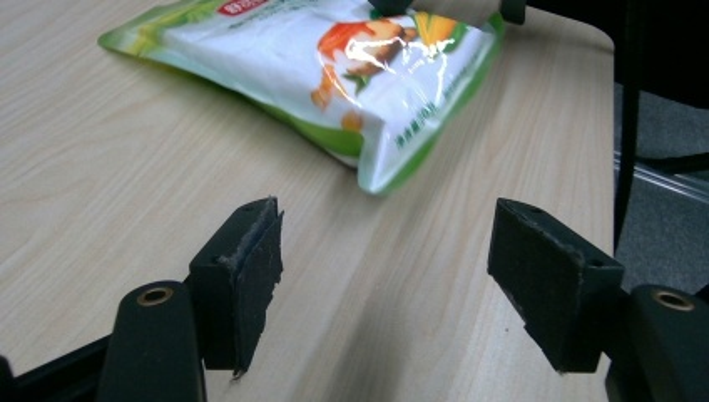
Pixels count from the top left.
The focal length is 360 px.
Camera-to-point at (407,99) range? 166 mm
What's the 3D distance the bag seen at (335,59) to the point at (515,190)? 111 mm
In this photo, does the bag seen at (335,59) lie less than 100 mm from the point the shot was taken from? no
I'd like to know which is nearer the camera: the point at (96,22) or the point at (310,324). the point at (310,324)
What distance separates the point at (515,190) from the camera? 186 mm
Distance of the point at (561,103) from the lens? 233 mm
